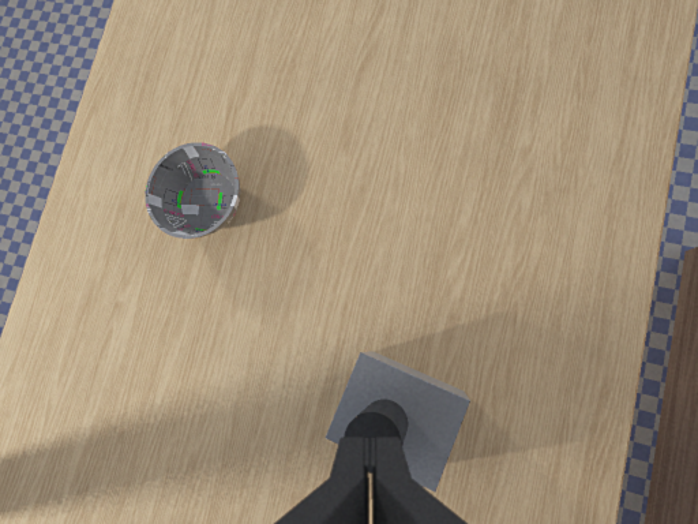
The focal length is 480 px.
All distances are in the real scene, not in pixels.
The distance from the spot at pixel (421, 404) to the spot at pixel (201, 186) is 274 millimeters.
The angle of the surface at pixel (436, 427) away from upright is 90 deg.
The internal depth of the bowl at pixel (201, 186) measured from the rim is 32 millimeters.
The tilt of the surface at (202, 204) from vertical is 90 deg.
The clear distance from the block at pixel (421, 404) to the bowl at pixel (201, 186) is 156 millimeters.
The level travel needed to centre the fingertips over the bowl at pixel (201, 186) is 244 millimeters.
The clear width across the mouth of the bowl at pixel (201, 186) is 78 millimeters.
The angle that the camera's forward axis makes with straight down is 14 deg.
